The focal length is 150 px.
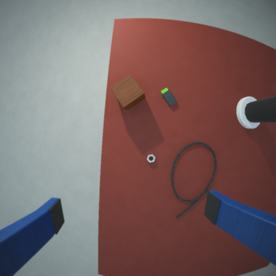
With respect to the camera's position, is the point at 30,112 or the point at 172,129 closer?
the point at 172,129

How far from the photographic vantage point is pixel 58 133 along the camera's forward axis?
1051 millimetres

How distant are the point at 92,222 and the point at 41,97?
1.142m

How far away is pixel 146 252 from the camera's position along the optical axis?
41.5 cm

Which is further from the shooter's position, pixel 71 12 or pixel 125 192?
pixel 71 12

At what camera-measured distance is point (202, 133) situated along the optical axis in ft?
1.239

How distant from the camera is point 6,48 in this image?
1052 mm

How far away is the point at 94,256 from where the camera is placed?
3.661ft

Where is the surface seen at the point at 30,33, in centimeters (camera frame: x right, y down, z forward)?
(-109.2, -112.5, 101.6)

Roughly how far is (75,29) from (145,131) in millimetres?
1217

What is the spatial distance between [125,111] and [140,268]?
567 mm

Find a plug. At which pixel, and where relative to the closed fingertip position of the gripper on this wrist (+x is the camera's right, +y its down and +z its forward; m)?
[168, 97], offset (0.079, -0.155, 0.274)

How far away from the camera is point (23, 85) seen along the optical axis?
1055 millimetres

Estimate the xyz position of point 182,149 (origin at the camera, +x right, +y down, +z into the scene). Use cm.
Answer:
(11.4, 3.0, 37.9)

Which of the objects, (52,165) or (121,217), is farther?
(52,165)

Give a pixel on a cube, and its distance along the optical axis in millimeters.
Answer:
[128,92], 329 millimeters

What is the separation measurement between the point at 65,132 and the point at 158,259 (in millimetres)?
1013

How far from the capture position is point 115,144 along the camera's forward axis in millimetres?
398

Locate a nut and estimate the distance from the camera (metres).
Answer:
(150, 160), 0.385 metres

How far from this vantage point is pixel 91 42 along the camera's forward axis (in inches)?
38.63
